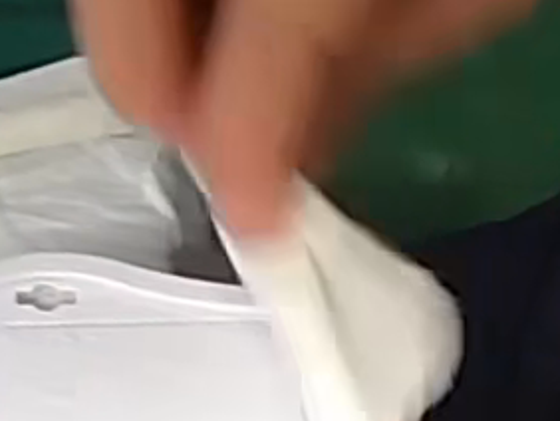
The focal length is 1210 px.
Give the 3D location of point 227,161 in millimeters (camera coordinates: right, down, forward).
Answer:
(-9, -9, 214)

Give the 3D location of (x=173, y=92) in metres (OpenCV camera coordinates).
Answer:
(-0.018, -0.021, 0.209)

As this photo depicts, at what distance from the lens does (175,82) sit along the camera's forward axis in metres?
0.21

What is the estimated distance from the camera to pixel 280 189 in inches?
8.49

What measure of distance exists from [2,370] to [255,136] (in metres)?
0.07

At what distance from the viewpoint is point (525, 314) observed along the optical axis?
435mm

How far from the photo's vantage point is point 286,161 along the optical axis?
8.37 inches

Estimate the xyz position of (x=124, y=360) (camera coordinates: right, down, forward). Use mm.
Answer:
(-31, 30, 237)

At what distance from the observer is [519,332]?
17.00 inches

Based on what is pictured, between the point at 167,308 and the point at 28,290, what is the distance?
1.11 inches

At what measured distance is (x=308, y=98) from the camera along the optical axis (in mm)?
206

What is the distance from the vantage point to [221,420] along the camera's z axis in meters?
0.23

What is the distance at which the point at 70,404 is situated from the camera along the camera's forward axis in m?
0.23

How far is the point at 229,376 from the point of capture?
238mm

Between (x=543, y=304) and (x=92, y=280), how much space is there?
0.760 ft
